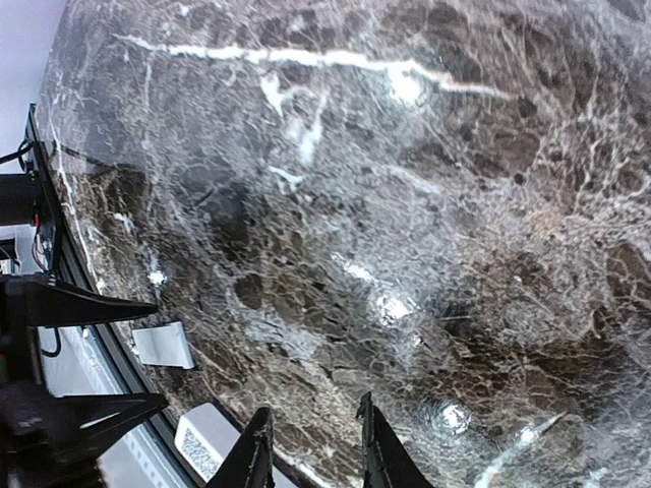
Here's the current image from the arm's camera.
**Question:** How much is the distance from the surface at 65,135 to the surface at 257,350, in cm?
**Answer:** 30.4 cm or so.

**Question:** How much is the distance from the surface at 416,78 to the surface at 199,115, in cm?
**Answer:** 10.4 cm or so.

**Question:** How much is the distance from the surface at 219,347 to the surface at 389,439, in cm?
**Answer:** 11.0 cm or so.

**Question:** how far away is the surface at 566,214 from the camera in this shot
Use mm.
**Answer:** 78 mm from the camera.

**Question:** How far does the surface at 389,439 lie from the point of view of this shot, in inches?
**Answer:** Approximately 2.8 in.

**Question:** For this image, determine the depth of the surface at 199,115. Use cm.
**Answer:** 15.3 cm from the camera.

